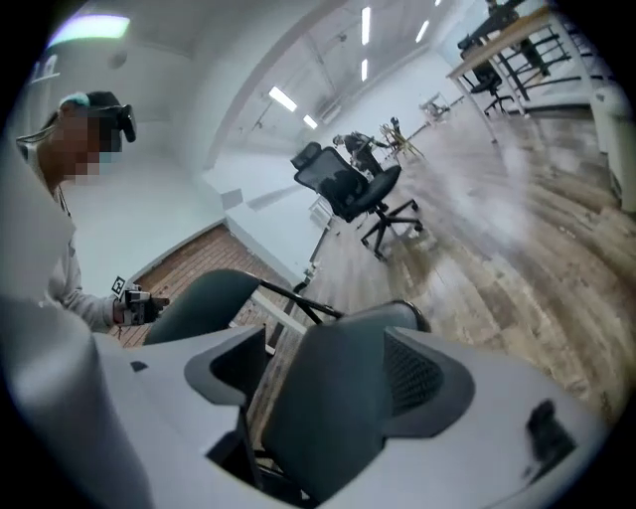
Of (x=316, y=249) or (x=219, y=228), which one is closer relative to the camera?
(x=219, y=228)

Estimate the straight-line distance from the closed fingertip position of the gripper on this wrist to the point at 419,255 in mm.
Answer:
1010

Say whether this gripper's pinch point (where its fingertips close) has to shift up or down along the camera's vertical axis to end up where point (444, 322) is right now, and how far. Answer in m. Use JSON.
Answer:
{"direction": "down", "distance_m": 0.232}

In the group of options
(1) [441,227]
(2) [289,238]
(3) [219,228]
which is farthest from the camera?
(2) [289,238]

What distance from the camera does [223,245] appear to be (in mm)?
1712

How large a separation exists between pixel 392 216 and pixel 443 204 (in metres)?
0.45

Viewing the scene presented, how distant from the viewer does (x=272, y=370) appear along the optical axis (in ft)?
3.77

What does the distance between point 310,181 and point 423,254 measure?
1.15 meters

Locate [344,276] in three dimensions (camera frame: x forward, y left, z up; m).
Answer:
(1.476, -0.235, -0.224)

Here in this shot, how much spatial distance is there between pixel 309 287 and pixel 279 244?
0.78 meters

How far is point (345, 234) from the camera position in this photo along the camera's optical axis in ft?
8.47

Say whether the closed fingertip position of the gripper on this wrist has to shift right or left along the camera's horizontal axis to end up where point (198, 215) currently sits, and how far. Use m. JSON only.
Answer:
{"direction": "left", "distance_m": 1.480}

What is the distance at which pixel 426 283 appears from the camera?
70.0 centimetres

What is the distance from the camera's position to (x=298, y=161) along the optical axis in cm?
137.7

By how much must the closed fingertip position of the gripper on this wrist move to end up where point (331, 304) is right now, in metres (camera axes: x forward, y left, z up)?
(1.166, -0.100, -0.387)

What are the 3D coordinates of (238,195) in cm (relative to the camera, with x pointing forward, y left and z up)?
(194.6, 120.4, 86.0)

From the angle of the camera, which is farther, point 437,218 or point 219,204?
point 219,204

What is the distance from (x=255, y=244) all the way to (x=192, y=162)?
1544 millimetres

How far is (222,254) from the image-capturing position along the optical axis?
1.64 meters

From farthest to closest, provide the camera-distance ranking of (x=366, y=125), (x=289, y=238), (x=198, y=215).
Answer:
(x=366, y=125) → (x=289, y=238) → (x=198, y=215)

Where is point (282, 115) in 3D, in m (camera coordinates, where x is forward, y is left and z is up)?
(3.512, 1.148, 4.184)

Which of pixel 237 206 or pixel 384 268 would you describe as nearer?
pixel 384 268

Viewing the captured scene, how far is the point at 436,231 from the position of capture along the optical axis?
2.922 ft

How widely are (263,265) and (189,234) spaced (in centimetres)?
101.8

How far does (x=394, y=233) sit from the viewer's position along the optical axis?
1.33 m

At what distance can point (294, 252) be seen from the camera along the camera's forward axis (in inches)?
90.47

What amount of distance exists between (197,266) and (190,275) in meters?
0.13
